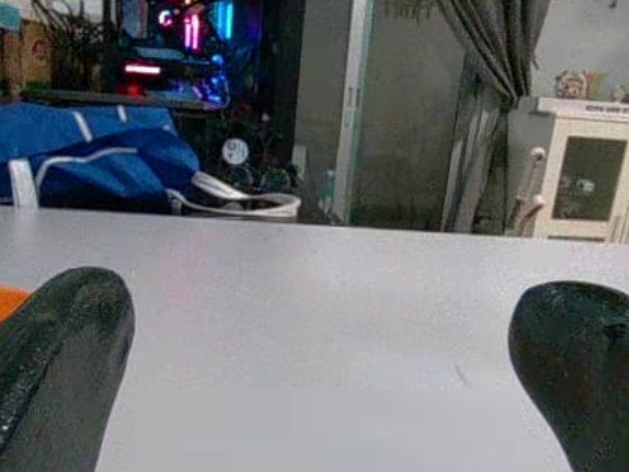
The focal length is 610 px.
(1) What depth does the camera see the point at <166, 172> at? Tell me briefly.
Solution: That's 83.9 cm.
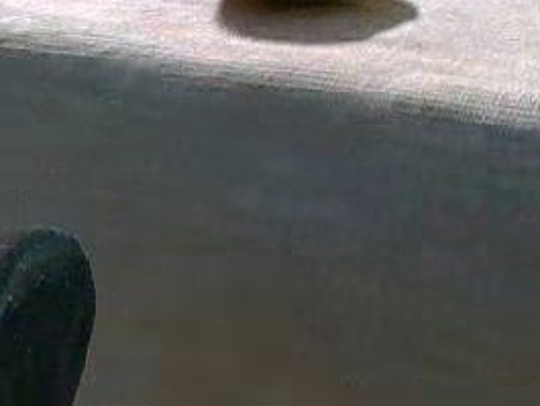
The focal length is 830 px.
(2) What depth does the camera see the point at <481, 43> at? Tell me briefly.
Solution: That's 14.3 cm.
